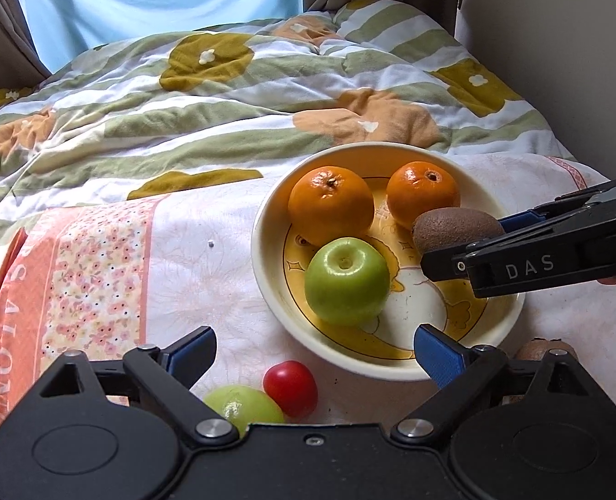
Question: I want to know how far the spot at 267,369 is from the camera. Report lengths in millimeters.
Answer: approximately 217 mm

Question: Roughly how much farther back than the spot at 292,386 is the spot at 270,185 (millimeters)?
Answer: approximately 136 mm

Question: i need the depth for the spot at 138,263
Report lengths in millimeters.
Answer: approximately 267 mm

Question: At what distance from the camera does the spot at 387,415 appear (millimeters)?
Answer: approximately 197 mm

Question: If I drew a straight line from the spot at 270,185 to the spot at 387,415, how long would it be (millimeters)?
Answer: approximately 228 mm

